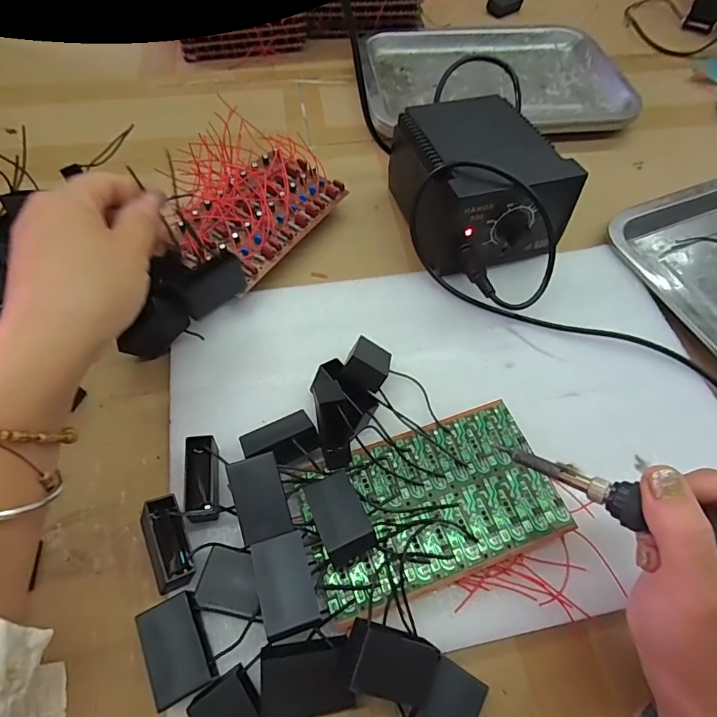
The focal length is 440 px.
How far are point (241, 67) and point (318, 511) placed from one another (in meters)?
0.584

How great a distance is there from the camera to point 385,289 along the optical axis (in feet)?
1.237

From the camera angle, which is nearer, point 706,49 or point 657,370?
point 657,370

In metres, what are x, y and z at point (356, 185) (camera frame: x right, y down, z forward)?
(-0.002, -0.183, 0.468)

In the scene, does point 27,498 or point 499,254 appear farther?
point 499,254

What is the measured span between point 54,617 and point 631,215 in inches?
21.93

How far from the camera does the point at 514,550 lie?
271mm

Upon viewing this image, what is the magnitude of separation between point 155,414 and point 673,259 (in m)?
0.481

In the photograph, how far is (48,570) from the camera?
277 mm

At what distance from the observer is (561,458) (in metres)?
0.320

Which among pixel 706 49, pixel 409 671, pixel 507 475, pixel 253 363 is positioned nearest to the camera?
pixel 409 671

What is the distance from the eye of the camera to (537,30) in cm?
60.0

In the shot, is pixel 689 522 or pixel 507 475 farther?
pixel 507 475

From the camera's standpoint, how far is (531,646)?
26.3 cm

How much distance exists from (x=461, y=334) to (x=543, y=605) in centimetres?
19.7

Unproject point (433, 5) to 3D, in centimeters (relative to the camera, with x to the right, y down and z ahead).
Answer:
(11.9, -56.3, 70.6)

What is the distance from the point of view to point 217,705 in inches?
8.94

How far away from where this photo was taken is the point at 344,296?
376mm

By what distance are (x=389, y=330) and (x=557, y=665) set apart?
242mm

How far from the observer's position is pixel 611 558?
0.277 meters

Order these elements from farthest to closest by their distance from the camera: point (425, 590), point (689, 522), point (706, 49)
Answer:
point (706, 49)
point (425, 590)
point (689, 522)

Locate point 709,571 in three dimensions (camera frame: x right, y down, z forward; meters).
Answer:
(0.146, 0.089, 0.185)

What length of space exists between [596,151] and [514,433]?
0.396 m
